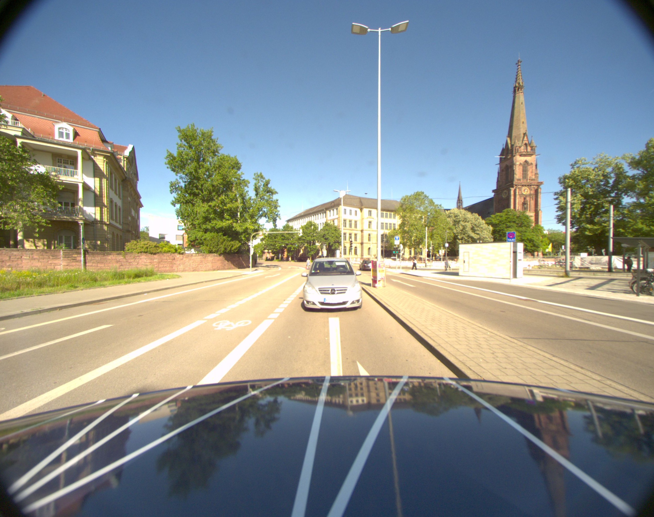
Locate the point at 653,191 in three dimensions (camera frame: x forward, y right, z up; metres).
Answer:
(33.26, 47.04, 10.07)

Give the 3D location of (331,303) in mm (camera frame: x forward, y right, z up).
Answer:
(6649, 89, -1215)

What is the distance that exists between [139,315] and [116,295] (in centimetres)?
543

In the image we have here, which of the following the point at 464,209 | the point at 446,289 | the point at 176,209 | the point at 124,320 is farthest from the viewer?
the point at 464,209

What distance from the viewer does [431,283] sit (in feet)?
49.6

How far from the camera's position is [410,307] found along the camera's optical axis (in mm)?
7095

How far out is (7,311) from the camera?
755 cm

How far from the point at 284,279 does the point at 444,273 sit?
16.7m

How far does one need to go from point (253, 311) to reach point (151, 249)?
2260 cm

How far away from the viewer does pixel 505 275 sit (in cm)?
1734

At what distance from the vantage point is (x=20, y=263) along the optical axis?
17943 millimetres

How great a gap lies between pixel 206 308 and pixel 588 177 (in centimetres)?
6228

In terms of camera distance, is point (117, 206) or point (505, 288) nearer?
point (505, 288)

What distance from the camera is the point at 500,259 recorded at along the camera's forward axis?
692 inches

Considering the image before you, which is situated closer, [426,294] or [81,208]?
[426,294]

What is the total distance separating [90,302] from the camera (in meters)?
9.24

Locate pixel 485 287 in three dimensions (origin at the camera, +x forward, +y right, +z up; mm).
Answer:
(13195, 9052, -1527)

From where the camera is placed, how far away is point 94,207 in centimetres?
2940

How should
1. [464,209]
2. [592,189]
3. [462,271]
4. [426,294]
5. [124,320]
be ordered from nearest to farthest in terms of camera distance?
[124,320] < [426,294] < [462,271] < [592,189] < [464,209]

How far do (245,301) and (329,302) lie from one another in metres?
4.80

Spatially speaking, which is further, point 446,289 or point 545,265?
point 545,265

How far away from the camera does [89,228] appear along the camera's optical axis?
95.4 feet

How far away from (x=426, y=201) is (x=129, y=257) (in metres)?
66.4
